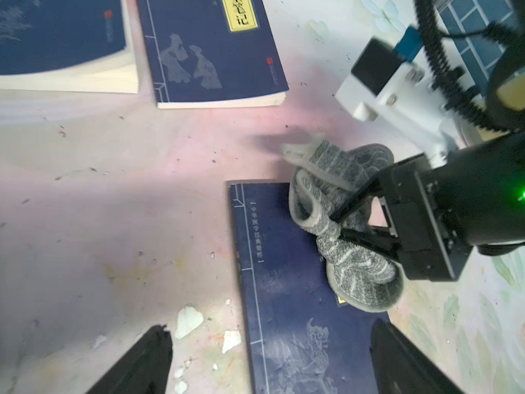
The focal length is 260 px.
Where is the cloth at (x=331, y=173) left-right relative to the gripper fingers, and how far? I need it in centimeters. right: 5.0
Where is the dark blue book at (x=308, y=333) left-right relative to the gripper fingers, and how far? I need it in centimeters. right: 3.0
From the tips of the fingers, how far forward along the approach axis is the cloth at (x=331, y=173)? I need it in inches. 5.1
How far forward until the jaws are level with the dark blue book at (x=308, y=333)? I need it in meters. 0.072
